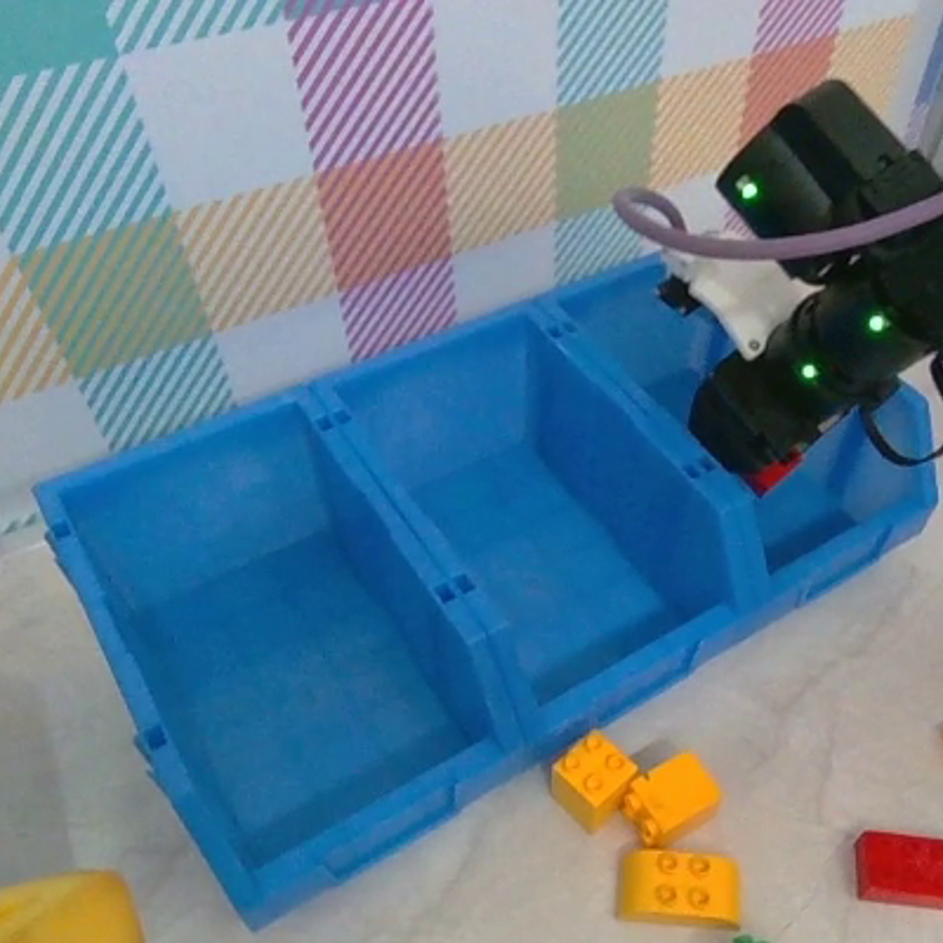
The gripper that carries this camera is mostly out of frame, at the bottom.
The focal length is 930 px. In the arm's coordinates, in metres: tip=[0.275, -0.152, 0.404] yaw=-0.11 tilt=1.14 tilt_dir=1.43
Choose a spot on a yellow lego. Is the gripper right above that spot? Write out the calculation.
Yellow lego: at (691, 889)
Where the gripper would land: below the picture
Error right in the picture ≈ 0.072 m
Error up in the picture ≈ 0.137 m
Picture right, in the arm's axes = (cos(yaw), sin(yaw)) = (cos(-0.11), sin(-0.11)) = (0.994, -0.110)
Picture up, in the arm's axes = (-sin(yaw), cos(yaw)) = (0.110, 0.994)
Move = error right * picture right + error up * picture up = 0.072 * (0.994, -0.110) + 0.137 * (0.110, 0.994) = (0.087, 0.128) m
Target = tip + move = (0.275, -0.152) + (0.087, 0.128) = (0.362, -0.024) m
Length of the move = sqrt(0.087^2 + 0.128^2) = 0.155 m
Lined up (within 0.02 m)? 0.155 >= 0.02, so no
